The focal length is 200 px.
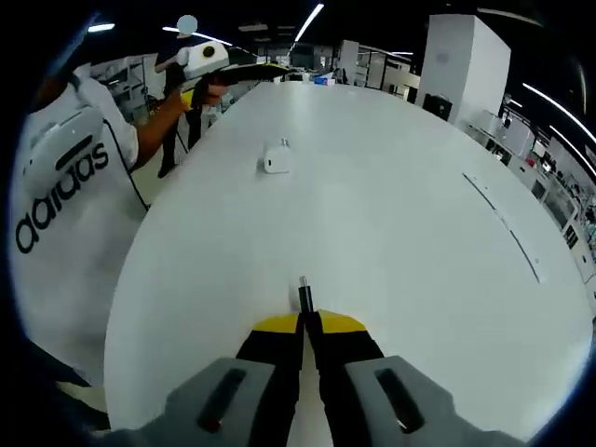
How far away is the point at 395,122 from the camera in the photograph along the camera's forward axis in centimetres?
54.2

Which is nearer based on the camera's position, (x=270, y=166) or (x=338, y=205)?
(x=338, y=205)

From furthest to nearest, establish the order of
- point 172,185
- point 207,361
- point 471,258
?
point 172,185 → point 471,258 → point 207,361

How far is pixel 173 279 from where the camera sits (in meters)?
0.138

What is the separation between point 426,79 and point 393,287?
11.977ft

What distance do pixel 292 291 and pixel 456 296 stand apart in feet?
0.508

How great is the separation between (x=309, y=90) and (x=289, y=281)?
3.600 feet

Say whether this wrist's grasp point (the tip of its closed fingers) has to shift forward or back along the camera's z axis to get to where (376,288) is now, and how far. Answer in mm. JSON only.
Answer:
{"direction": "forward", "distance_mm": 21}

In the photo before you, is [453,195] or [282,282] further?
[453,195]

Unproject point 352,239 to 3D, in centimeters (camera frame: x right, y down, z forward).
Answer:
(4.2, 1.2, 18.3)

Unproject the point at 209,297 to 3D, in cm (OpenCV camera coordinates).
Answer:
(-7.8, 5.5, 13.3)

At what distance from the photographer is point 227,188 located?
227 mm

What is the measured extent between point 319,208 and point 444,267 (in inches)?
5.87

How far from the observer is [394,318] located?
131 millimetres

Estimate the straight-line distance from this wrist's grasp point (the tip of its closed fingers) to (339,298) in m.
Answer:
0.019

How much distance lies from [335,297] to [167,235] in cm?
17.9

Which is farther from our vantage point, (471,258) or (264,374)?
(471,258)

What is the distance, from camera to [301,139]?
1.130 ft

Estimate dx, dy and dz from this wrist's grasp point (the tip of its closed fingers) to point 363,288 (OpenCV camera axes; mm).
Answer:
(33, -6, 21)

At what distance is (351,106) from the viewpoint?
2.068ft

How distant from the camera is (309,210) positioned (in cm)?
20.7

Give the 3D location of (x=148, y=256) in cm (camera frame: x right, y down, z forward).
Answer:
(-16.2, 3.0, 14.9)

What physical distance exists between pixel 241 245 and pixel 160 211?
130 mm

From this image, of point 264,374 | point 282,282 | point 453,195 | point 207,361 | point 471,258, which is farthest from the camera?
point 453,195

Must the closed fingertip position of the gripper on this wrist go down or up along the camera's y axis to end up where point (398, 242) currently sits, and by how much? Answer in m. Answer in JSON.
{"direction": "up", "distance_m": 0.040}

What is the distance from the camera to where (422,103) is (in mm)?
2420

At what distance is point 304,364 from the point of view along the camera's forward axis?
0.106 m
